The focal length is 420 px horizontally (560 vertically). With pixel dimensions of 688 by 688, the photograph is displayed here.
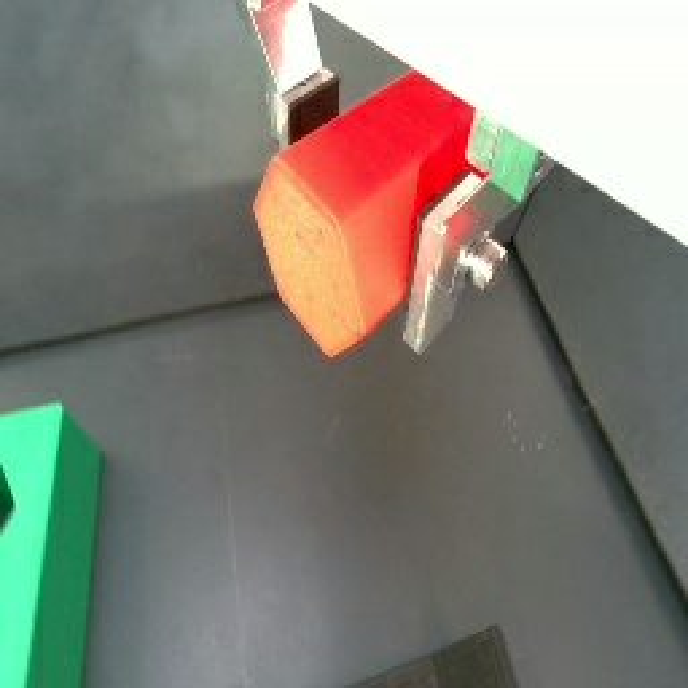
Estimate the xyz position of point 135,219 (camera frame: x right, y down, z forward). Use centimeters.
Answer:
(-14.5, -6.9, 30.2)

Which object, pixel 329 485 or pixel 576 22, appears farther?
pixel 329 485

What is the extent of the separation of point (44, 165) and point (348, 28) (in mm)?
223

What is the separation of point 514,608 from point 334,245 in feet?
0.696

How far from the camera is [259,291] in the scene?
0.327 m

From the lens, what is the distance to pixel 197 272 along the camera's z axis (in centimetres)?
31.7

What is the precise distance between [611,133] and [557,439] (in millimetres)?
257

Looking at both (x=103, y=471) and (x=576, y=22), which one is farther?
(x=103, y=471)

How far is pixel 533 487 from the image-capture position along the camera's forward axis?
0.271 meters

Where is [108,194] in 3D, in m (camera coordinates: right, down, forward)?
(-0.161, -0.081, 0.297)

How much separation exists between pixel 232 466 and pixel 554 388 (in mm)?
231

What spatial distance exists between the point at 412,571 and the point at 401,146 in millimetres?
193

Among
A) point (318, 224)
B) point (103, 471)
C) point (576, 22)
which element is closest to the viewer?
point (576, 22)

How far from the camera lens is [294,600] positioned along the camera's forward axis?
0.242m

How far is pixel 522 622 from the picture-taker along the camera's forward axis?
0.780 feet

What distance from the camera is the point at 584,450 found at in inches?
11.15

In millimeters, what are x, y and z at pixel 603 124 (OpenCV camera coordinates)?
(42, -26, 65)

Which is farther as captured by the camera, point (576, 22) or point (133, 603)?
point (133, 603)

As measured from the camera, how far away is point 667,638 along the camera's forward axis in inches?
9.27

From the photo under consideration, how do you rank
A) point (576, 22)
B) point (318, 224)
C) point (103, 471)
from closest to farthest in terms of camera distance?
point (576, 22) < point (318, 224) < point (103, 471)

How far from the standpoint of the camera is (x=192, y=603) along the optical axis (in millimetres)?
240

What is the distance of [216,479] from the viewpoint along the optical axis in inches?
10.71

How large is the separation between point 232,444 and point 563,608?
0.215 meters
